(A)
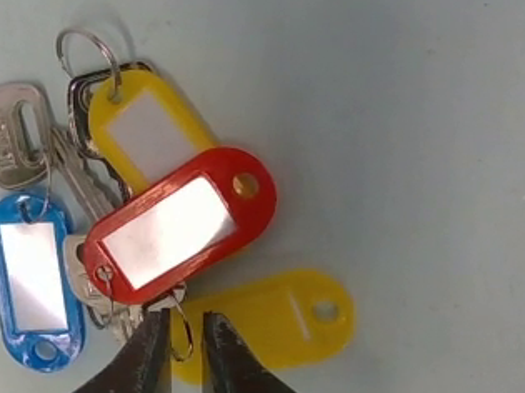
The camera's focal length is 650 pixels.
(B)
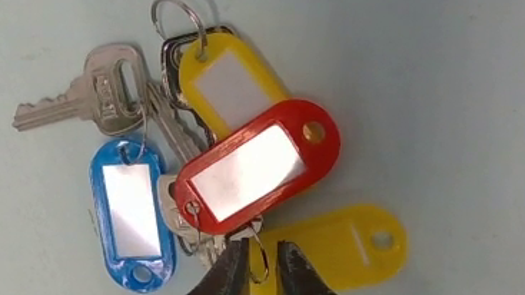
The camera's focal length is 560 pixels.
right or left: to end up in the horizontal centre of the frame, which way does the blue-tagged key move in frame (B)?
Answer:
Right.
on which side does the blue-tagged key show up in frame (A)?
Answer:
Left.
